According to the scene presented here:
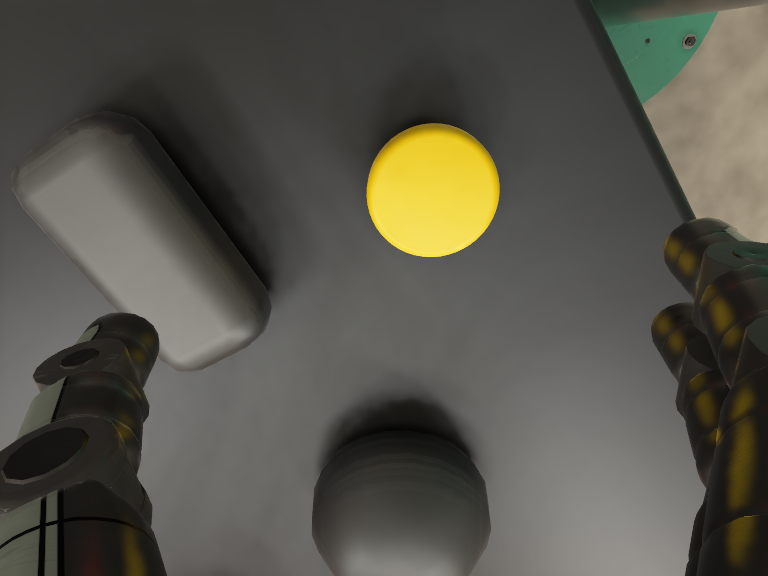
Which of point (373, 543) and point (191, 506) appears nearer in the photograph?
point (373, 543)

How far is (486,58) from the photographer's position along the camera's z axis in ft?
0.723

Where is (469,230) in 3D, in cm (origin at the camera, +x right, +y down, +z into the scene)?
(3.9, -2.6, 22.0)

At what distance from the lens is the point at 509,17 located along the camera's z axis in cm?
21.3

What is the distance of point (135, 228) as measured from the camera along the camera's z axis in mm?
211

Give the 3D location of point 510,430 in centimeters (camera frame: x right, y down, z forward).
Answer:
(8.4, 9.4, 31.6)

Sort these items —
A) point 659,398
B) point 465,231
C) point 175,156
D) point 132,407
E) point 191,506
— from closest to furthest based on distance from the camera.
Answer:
point 132,407 < point 465,231 < point 175,156 < point 659,398 < point 191,506

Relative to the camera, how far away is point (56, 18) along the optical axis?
21.5 cm

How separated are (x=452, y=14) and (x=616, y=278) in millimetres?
163

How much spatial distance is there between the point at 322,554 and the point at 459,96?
282mm

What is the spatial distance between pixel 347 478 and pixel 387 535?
0.129ft

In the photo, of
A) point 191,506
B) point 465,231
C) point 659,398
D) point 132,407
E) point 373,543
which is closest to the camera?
point 132,407

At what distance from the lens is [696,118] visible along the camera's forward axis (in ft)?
3.380

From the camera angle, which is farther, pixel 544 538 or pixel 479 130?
pixel 544 538

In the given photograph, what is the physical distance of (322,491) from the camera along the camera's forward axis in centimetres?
30.1

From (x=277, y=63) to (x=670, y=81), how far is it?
106.3 centimetres

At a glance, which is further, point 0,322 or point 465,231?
point 0,322

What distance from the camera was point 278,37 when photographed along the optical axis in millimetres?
218

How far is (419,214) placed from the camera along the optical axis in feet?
0.711

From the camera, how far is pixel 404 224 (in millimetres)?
219

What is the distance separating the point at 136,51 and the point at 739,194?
128.6 cm

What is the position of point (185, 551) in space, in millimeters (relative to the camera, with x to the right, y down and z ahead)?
(-155, 205, 373)

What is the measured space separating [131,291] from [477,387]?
0.203m
